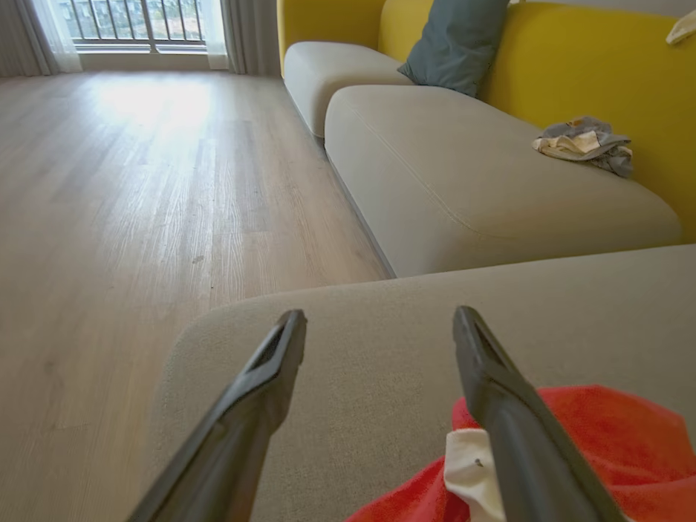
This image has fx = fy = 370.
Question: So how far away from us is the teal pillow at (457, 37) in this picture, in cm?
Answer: 124.0 centimetres from the camera.

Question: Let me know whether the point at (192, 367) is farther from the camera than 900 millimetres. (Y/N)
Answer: N.

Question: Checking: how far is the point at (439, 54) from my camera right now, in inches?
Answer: Depth: 51.4 inches.

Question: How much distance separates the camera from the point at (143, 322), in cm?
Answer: I'd estimate 86.4 centimetres.

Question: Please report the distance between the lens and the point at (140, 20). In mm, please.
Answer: The point at (140, 20) sits about 2810 millimetres away.

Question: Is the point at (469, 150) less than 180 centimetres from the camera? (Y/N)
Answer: Y.

